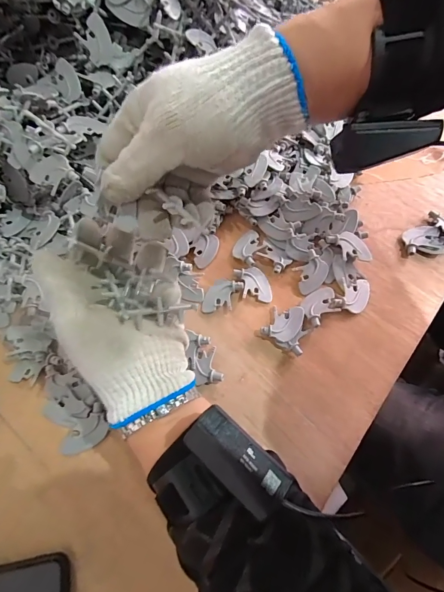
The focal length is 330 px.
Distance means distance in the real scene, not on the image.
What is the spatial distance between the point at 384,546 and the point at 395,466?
17.7 cm

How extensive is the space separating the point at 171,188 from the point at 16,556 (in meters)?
0.31

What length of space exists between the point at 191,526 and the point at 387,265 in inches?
12.47

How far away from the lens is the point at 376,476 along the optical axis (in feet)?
1.15

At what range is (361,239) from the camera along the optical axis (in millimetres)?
374

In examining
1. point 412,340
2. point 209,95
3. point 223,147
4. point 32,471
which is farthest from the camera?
point 412,340

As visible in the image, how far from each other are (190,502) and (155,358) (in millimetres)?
101

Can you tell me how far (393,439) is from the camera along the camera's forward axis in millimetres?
362

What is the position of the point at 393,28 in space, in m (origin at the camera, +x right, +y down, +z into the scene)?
(0.100, -0.155, 0.194)

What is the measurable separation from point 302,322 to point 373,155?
165 mm

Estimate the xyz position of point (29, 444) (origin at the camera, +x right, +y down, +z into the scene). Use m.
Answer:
(-0.171, 0.132, 0.296)

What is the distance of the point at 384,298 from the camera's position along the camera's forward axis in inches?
13.93

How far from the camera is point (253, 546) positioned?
204 millimetres

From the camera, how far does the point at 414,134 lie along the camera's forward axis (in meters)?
0.23

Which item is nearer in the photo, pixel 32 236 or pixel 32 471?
pixel 32 471

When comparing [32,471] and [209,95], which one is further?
[32,471]

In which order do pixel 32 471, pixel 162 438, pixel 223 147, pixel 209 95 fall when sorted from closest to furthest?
pixel 209 95, pixel 223 147, pixel 162 438, pixel 32 471

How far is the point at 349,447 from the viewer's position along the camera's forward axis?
0.29 metres

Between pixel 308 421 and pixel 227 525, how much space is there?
12.6cm

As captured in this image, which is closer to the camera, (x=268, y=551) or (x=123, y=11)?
(x=268, y=551)

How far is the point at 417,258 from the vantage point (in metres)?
0.38

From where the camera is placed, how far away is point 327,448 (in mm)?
295

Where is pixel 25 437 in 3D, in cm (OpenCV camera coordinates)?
(-17.7, 12.7, 29.9)
